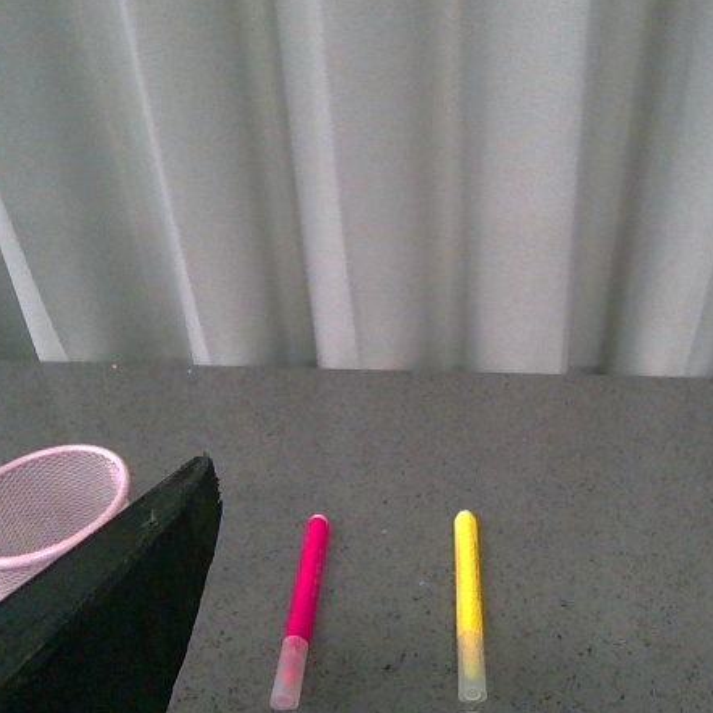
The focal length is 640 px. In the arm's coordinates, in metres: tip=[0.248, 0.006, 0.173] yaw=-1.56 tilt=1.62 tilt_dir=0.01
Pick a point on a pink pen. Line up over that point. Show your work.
Pink pen: pixel (316, 533)
Going straight down, the gripper lands: below the picture
Offset right in the picture: about -0.087 m
Offset up in the picture: about 0.253 m
Picture right, in the arm's axes = (cos(yaw), sin(yaw)) = (cos(-1.56), sin(-1.56)) = (0.011, -1.000)
Picture up, in the arm's axes = (-sin(yaw), cos(yaw)) = (1.000, 0.011)
Move = offset right * picture right + offset up * picture up = -0.087 * (0.011, -1.000) + 0.253 * (1.000, 0.011) = (0.252, 0.090) m
Goal = tip + move = (0.248, 0.006) + (0.252, 0.090) = (0.500, 0.096) m
Length of the move = sqrt(0.252^2 + 0.090^2) = 0.268 m
Lined up before the move (within 0.02 m)? 0.268 >= 0.02, so no
